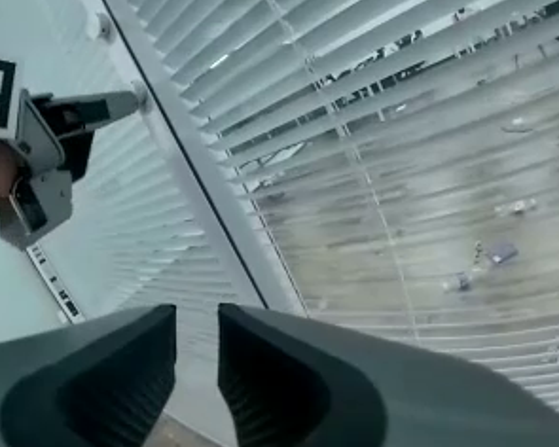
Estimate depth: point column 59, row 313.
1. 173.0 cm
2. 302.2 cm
1

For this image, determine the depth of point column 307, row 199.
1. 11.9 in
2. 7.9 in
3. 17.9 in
1

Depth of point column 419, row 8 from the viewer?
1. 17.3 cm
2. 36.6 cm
1

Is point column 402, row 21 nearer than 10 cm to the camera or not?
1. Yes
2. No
2

